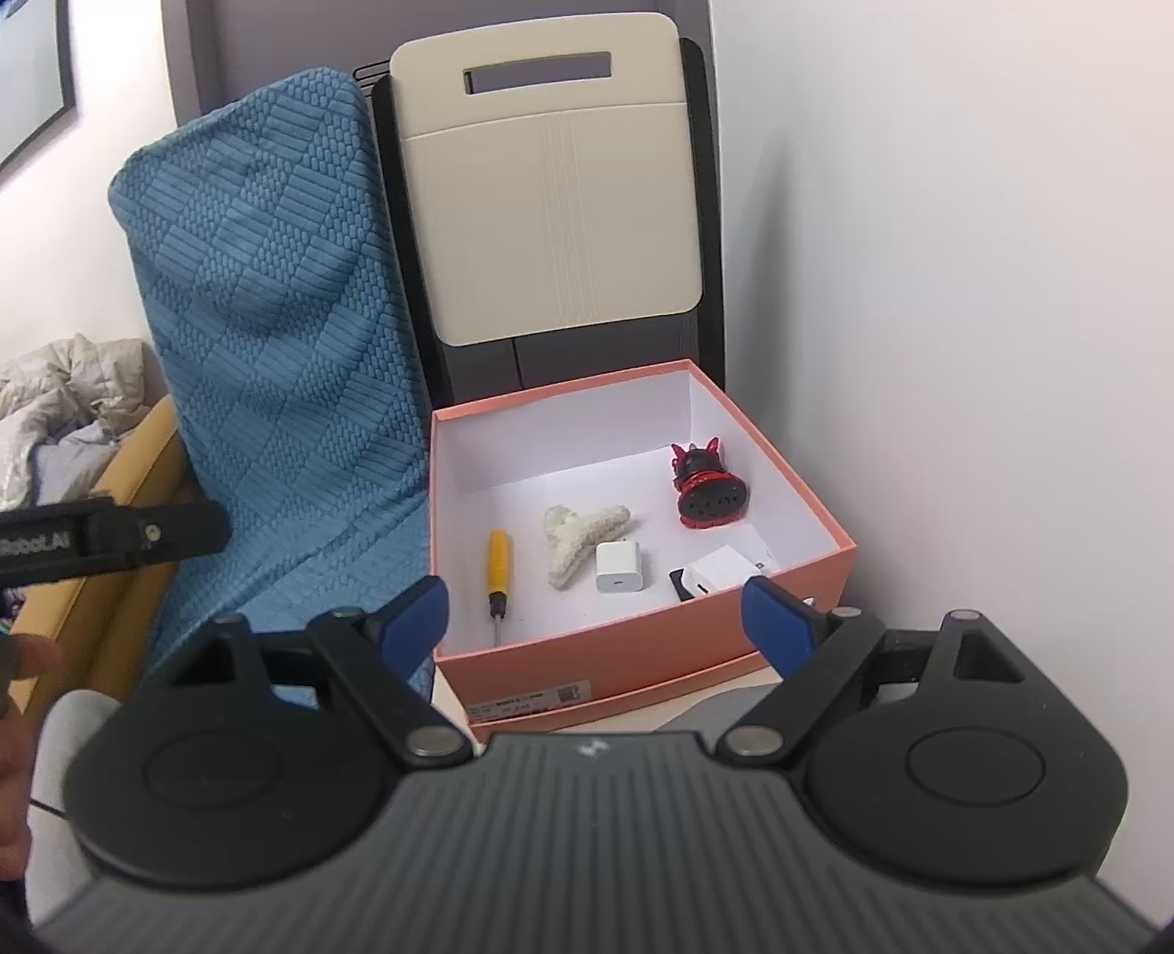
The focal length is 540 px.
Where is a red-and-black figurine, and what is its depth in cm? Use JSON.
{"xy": [706, 489], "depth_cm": 48.7}
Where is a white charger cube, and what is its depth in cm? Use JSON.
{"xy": [618, 567], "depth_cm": 47.8}
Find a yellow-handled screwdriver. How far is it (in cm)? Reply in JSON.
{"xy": [500, 567], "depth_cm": 48.3}
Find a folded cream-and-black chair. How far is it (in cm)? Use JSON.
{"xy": [552, 212], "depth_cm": 47.5}
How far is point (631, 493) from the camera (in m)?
0.580
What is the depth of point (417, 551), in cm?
55.9
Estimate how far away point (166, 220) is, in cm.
41.0
